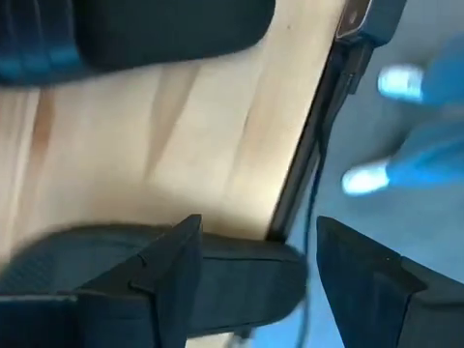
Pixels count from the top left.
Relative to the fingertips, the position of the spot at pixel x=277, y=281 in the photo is lower.
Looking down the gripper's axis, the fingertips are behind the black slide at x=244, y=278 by 11.8 centimetres.
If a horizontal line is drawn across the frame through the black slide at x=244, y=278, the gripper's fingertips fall above it.
